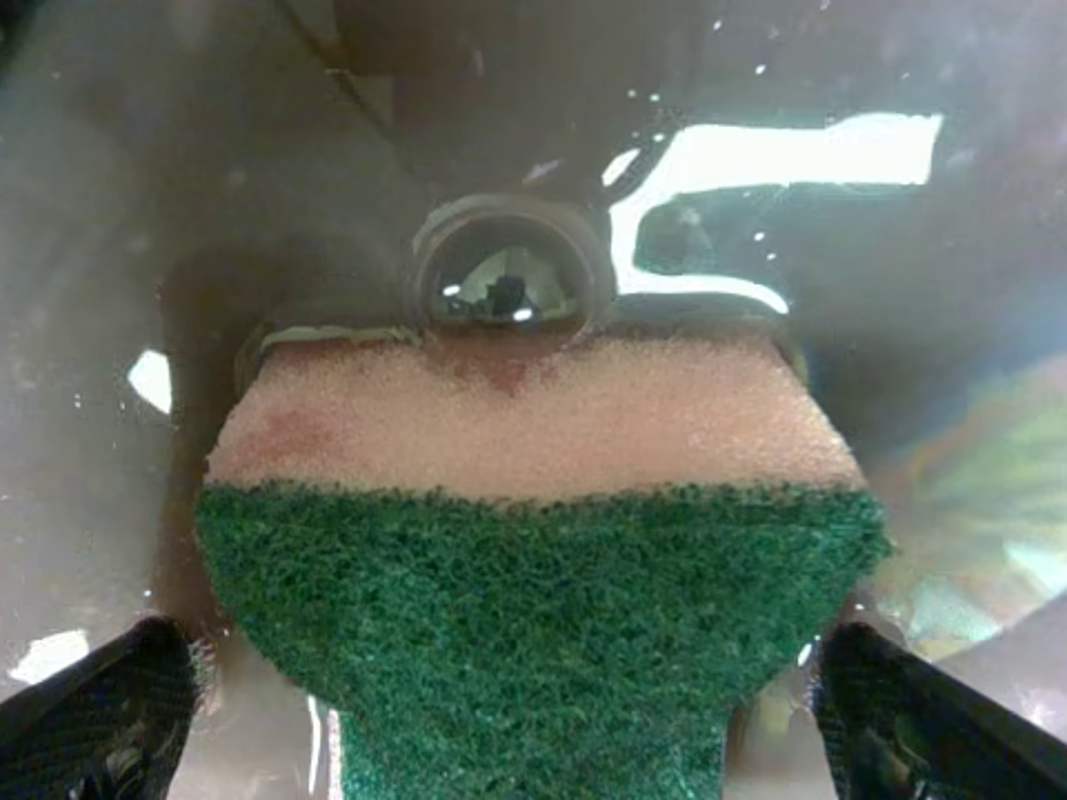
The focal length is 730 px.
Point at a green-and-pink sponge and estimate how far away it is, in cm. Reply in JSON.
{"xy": [527, 534], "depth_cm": 6.3}
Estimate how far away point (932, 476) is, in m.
0.083
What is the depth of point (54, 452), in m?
0.082
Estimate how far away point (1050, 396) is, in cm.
7.8
